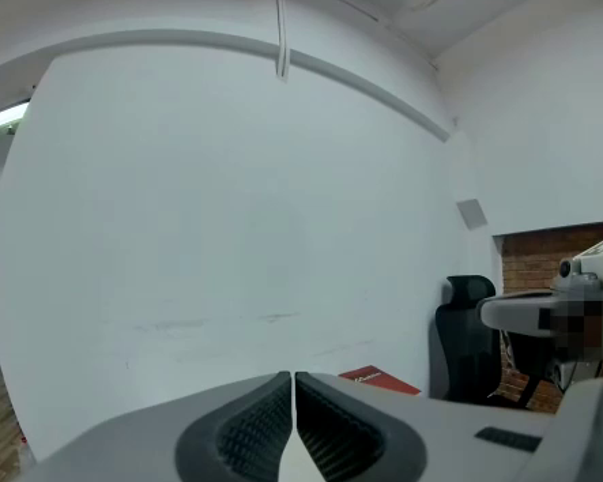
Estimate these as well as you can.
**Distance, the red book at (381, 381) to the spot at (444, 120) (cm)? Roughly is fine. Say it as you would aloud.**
one hundred sixty-nine centimetres

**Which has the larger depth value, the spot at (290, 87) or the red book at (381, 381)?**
the spot at (290, 87)

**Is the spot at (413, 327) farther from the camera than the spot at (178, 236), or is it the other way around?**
the spot at (413, 327)

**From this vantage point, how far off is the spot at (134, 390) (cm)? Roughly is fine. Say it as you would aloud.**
thirty-seven centimetres

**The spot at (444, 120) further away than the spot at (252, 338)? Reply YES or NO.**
YES

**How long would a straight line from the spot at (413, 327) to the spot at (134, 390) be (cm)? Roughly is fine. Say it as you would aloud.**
one hundred eleven centimetres

